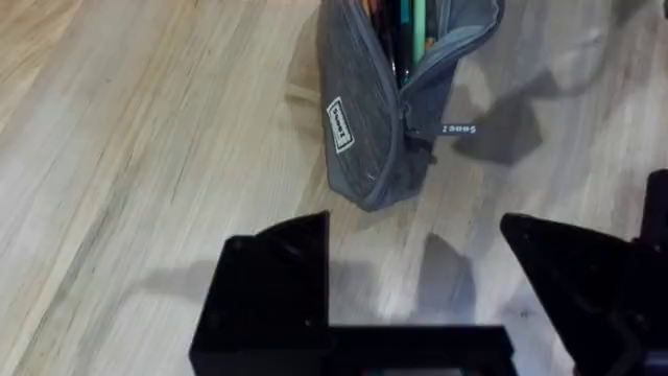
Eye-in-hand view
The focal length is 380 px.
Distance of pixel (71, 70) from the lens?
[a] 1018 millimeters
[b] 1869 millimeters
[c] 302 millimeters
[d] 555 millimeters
c
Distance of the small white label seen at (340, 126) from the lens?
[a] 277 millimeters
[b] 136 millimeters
a
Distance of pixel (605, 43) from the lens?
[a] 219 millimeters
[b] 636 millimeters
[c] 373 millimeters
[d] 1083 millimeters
c
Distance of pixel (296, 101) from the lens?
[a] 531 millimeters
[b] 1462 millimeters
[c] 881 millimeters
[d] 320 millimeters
d
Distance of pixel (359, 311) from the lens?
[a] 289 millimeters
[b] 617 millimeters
a
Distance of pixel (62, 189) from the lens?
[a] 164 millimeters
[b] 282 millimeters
b
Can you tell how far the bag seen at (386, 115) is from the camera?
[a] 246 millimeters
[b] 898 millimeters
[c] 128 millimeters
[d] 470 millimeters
a
